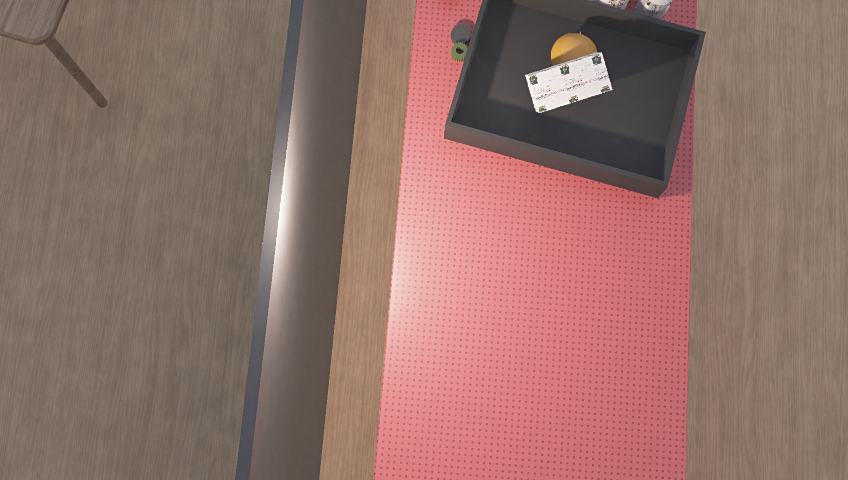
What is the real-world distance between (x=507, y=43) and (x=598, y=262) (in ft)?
1.447

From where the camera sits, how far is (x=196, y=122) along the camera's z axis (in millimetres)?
2754

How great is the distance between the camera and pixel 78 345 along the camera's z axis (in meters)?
2.622

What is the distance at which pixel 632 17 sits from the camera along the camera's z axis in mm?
1856

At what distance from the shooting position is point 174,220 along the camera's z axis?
2695 mm

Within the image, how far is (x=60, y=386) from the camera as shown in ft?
8.526

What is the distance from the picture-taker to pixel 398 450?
5.761 ft

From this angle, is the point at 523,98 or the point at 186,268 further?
the point at 186,268

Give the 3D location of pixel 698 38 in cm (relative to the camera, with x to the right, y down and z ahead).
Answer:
(49.2, -36.1, 185.4)

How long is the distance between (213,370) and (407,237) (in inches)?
38.58

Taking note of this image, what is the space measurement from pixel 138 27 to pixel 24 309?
31.98 inches

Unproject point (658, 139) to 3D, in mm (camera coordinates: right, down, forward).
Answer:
(426, -183, 1878)

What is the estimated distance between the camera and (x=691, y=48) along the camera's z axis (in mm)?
1904

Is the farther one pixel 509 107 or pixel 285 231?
pixel 509 107

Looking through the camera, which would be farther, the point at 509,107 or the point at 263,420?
the point at 509,107

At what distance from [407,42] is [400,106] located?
18.5cm

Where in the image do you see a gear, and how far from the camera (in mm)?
[459, 48], 1906 mm

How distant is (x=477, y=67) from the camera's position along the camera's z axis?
6.254 feet
